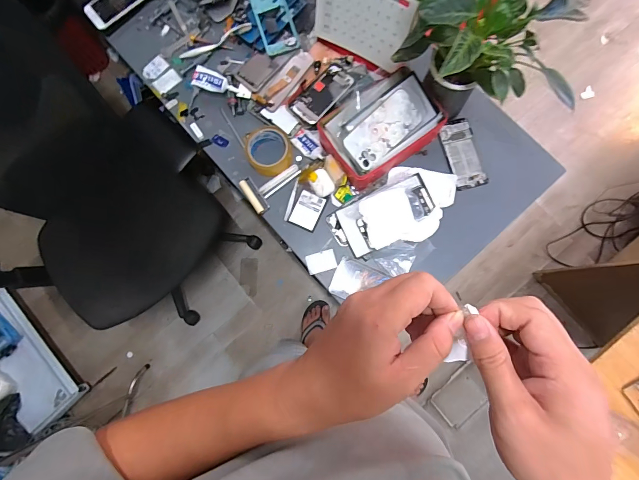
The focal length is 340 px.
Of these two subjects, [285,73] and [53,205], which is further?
[53,205]

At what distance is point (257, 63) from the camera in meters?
0.771

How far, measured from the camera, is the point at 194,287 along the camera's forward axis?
4.653ft

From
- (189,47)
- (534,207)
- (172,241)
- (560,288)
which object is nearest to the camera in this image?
(189,47)

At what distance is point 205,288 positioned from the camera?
4.667 ft

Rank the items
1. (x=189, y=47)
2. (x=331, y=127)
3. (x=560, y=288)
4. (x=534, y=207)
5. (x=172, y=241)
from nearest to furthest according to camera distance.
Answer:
(x=331, y=127)
(x=189, y=47)
(x=172, y=241)
(x=560, y=288)
(x=534, y=207)

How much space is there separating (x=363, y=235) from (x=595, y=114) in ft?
4.958

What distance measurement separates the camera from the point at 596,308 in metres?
1.112

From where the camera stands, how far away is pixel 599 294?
110.1 centimetres

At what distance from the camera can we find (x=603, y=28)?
1.552m

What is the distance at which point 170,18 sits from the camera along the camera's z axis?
2.647 feet

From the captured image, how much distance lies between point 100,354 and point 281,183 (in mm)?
1211

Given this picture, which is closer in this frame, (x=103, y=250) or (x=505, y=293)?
(x=103, y=250)

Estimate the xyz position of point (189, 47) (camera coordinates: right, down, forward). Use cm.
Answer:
(-30.2, -44.9, 80.0)

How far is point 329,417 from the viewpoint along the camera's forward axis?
25.0 cm

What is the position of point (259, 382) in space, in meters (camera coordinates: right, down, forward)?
(-0.049, 0.116, 0.279)

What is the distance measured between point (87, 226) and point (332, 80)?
0.893 metres

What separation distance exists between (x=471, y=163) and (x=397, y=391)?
629 mm

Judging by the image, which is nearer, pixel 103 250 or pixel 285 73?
pixel 285 73

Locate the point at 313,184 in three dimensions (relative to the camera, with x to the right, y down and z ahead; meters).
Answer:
(-0.013, -0.116, 0.719)

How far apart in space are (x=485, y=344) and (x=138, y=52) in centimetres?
92.8

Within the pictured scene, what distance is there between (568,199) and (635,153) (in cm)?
46.4

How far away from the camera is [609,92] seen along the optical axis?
153.0 centimetres
